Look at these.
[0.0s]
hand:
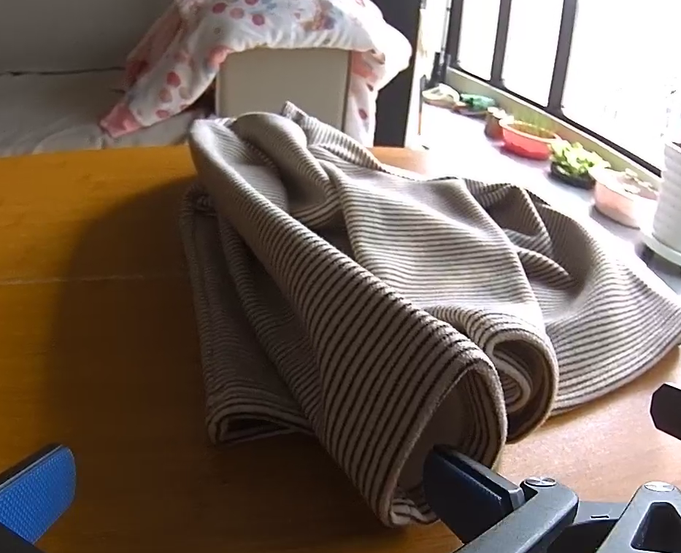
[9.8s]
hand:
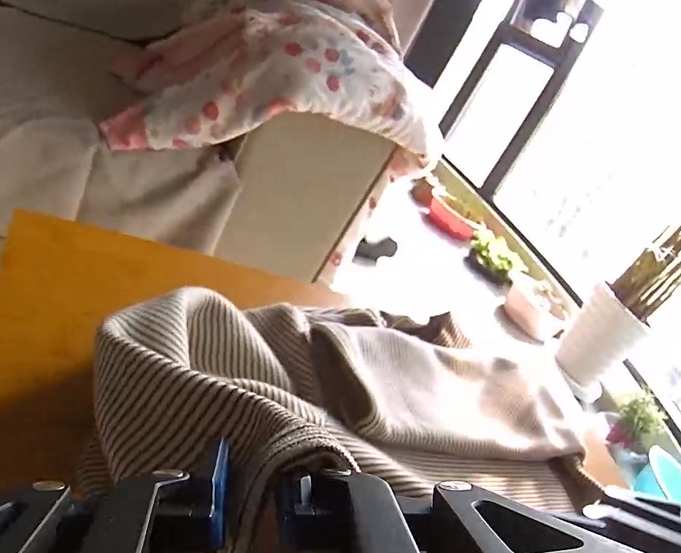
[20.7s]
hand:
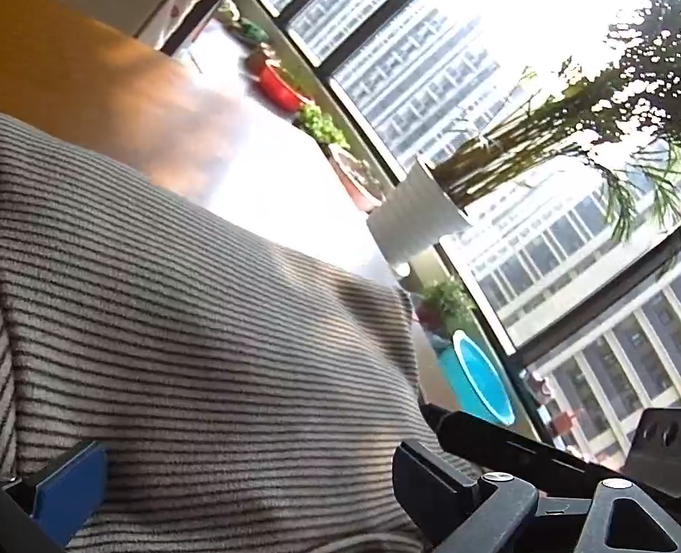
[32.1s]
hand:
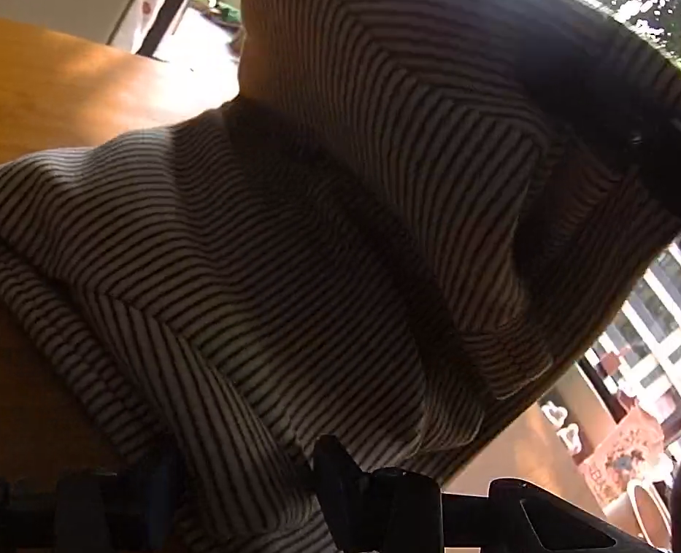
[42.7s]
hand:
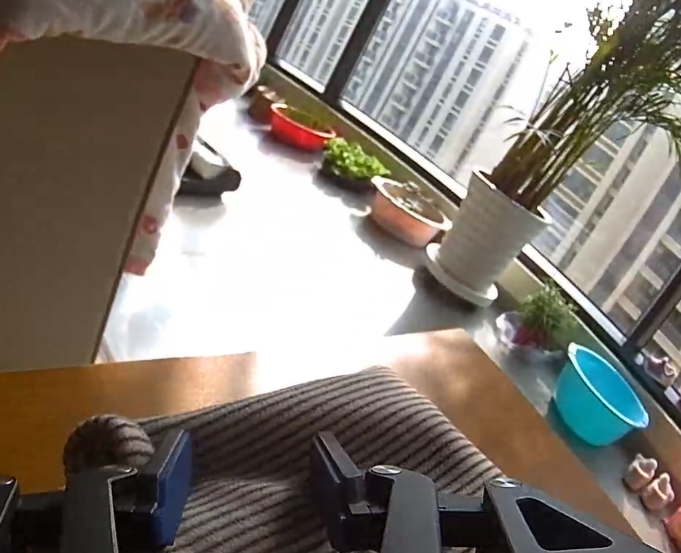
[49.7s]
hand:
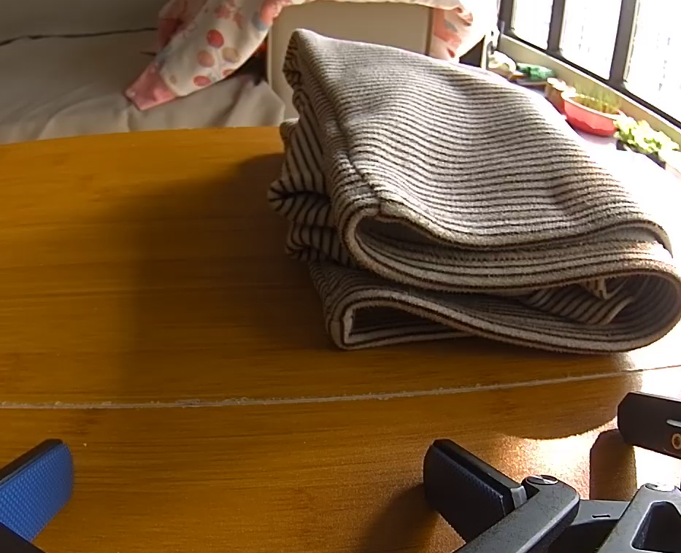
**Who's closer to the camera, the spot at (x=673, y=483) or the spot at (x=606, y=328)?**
The spot at (x=673, y=483).

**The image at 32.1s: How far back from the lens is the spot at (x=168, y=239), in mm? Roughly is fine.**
About 154 mm.

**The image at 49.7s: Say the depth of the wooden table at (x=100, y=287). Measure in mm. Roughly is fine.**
About 214 mm.

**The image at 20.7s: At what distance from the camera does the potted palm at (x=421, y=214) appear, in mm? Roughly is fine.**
About 2069 mm.

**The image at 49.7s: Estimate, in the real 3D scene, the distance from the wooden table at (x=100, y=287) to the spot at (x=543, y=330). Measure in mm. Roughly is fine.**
About 181 mm.

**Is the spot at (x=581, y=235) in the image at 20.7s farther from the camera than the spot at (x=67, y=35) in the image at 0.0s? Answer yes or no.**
Yes.

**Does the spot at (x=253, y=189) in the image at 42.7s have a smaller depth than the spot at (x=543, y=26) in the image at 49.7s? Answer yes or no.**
Yes.

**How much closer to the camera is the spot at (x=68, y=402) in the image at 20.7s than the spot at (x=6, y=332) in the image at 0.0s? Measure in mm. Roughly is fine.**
138 mm.

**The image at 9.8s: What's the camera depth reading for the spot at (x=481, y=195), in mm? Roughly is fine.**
About 3217 mm.

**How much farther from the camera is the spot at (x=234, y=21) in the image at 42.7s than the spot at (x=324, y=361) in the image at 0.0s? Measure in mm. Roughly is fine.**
363 mm.

